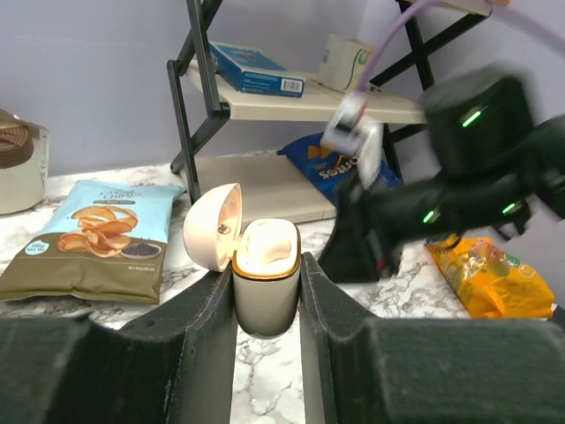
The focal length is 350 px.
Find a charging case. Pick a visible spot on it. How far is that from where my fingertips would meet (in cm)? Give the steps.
Where the fingertips would meet: pixel (270, 259), depth ≈ 14.9 cm
Charging case: pixel (263, 253), depth ≈ 11.2 cm
Forward = object depth - fingertip depth = 11.2 - 14.9 = -3.7 cm
Right of the fingertips ≈ -0.1 cm
Down from the fingertips ≈ -0.7 cm
Straight-line distance = sqrt(forward^2 + right^2 + down^2) = sqrt((-3.7)^2 + (-0.1)^2 + (-0.7)^2) = 3.8 cm
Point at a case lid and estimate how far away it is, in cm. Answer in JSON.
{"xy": [213, 221], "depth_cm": 10.9}
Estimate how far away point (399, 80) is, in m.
0.817
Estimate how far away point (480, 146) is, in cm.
24.8
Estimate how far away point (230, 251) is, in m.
0.126
